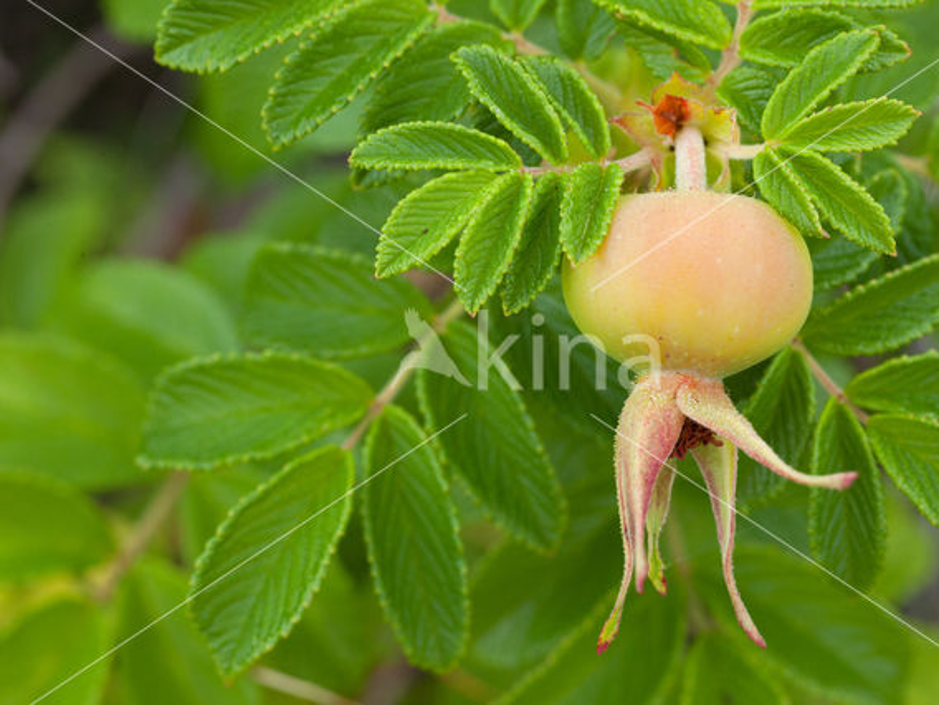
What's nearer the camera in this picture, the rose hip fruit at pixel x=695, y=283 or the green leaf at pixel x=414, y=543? The rose hip fruit.
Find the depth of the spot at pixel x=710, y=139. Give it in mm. 143mm.
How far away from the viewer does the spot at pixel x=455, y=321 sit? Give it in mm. 168mm.
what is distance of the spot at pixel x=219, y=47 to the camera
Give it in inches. 6in.
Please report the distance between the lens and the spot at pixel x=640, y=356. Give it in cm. 13cm.
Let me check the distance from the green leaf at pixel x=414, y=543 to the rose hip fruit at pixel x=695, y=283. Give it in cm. 5cm.
